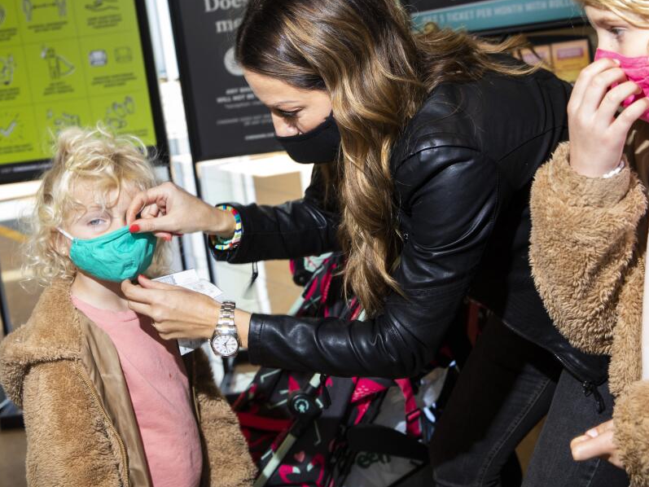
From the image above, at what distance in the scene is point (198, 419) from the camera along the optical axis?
7.57 ft

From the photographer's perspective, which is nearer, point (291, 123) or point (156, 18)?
point (291, 123)

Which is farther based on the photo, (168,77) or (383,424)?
(168,77)

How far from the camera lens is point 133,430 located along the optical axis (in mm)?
2058

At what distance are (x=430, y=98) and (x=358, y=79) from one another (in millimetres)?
157

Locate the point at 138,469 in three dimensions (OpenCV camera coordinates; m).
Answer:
(-0.42, 0.51, 2.05)

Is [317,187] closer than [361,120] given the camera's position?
No

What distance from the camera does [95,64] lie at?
3754 millimetres

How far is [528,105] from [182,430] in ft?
3.68

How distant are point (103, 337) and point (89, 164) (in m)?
0.41

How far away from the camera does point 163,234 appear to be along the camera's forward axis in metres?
2.17

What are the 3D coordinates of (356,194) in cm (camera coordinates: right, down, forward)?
(7, -10, 189)

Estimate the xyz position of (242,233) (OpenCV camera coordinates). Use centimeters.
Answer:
(-22, -3, 236)

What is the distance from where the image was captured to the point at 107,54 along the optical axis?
3.75 m

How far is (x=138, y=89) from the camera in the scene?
12.4 ft

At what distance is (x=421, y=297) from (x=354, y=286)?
0.22 meters

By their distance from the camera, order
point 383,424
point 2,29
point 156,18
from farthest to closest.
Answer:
point 156,18 > point 2,29 > point 383,424

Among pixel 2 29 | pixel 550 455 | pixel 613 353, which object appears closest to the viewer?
pixel 613 353

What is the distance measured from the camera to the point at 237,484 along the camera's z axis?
2.29 meters

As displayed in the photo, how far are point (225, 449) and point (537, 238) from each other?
3.48 ft

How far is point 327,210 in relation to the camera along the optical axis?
2.50 metres

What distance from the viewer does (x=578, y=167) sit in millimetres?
1520

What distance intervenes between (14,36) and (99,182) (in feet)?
6.30
